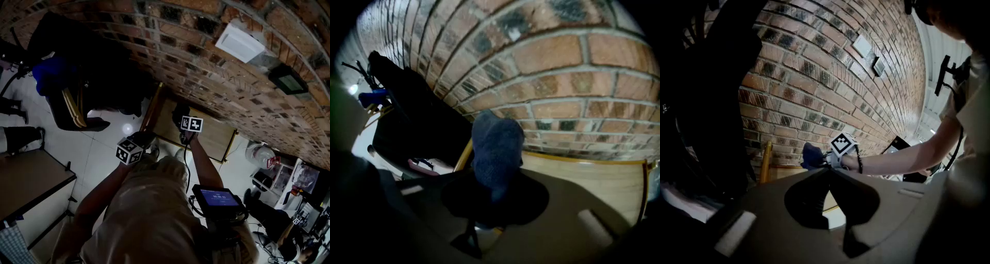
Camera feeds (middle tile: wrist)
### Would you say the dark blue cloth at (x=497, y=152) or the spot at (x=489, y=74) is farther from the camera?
The spot at (x=489, y=74).

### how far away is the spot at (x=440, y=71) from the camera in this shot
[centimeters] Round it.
18 centimeters.

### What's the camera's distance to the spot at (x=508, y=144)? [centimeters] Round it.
7 centimeters.

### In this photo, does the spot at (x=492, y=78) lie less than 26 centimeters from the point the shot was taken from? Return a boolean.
True

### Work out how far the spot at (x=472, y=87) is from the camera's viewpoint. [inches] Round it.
8 inches.

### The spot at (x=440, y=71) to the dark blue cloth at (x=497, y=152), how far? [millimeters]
285 millimeters.

